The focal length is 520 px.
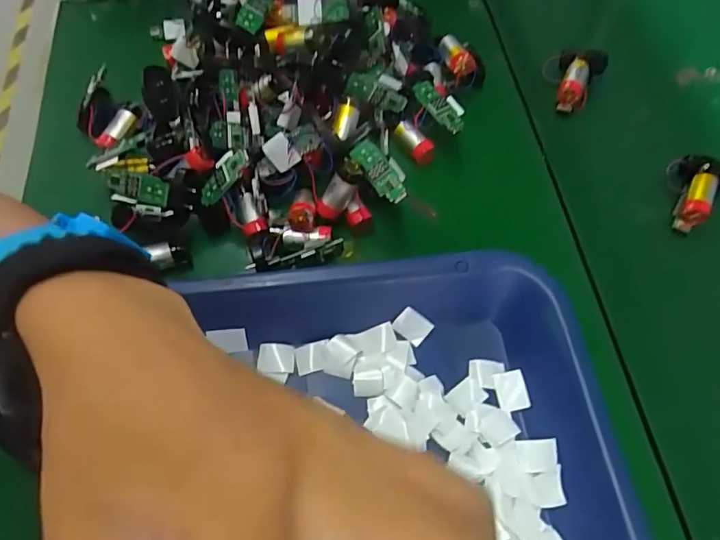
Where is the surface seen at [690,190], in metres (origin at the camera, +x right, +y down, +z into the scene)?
(0.210, -0.051, 0.327)

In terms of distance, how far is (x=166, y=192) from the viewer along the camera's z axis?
29.5 centimetres

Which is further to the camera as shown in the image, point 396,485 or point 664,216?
point 664,216

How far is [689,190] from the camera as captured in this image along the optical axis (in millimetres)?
329

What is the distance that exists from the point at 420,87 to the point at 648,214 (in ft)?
0.57

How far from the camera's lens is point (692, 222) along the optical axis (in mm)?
327

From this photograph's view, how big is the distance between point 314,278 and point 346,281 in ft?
0.06

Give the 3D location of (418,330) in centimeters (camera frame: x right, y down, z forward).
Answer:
(3.2, 3.3, 28.3)

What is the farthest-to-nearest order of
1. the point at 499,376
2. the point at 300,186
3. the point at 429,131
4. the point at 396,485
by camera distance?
the point at 429,131 → the point at 300,186 → the point at 499,376 → the point at 396,485

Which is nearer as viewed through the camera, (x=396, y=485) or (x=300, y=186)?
(x=396, y=485)

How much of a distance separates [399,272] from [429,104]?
12.5 cm

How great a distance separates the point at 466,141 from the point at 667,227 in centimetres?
14.9

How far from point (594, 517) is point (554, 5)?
120.1cm

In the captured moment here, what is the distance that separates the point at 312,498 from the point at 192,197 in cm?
22.5

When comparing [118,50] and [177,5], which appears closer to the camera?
[177,5]

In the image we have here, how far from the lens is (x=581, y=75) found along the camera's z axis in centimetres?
36.9

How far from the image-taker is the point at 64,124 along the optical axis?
55.0cm

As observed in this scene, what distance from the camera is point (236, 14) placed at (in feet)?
1.07

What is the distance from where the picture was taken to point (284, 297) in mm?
272

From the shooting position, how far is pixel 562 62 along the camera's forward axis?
0.40 metres

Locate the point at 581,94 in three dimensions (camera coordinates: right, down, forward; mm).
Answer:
(159, -125, 370)

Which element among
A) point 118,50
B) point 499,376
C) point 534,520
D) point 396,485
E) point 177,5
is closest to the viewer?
point 396,485

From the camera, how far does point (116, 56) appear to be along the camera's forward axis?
0.47 metres
